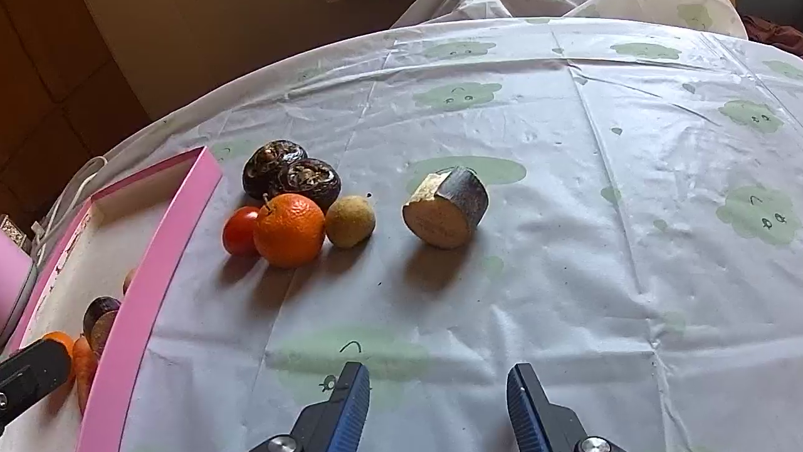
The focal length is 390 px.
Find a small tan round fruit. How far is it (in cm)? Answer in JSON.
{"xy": [350, 219], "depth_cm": 18.5}
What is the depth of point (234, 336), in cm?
17.6
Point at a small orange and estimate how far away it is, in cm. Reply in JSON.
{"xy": [291, 222], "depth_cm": 17.7}
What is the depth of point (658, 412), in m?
0.12
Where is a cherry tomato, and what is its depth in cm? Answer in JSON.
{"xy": [239, 231], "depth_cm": 19.9}
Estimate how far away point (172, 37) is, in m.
1.02
